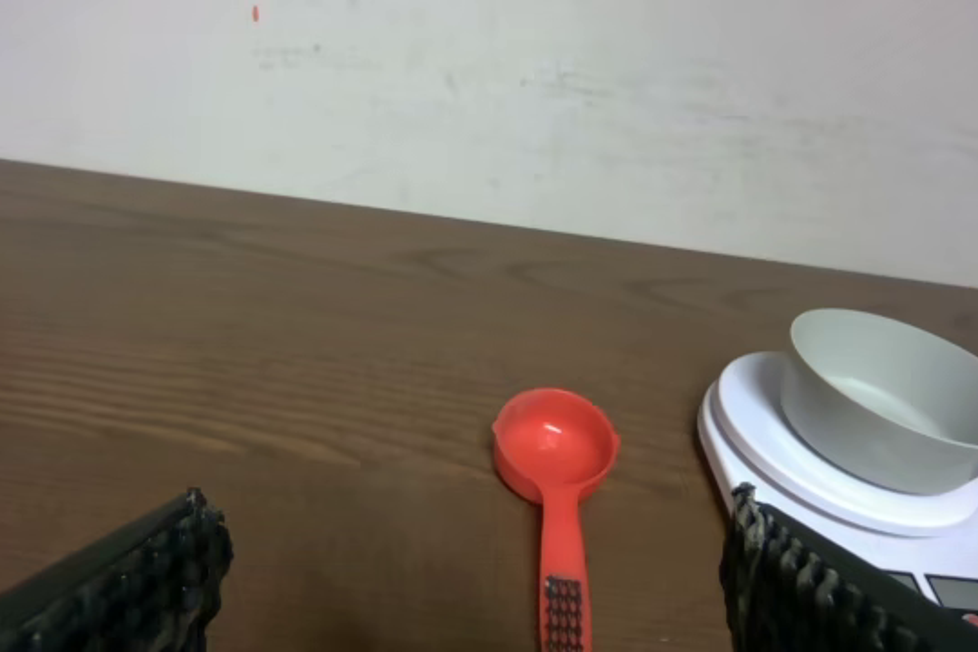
Relative to the claw's center line in the wrist camera, how far up or down is the scale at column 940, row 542? -> Jog 15.2 cm down.
Is the scale left or right of the gripper, and by how much? -> From here, 23.0 cm right.
what's the forward distance to the scale from the fingertips along the gripper's axis -> Around 14.3 cm forward.
Relative to the hand, does the bowl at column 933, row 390 fall on the left or right? -> The answer is right.
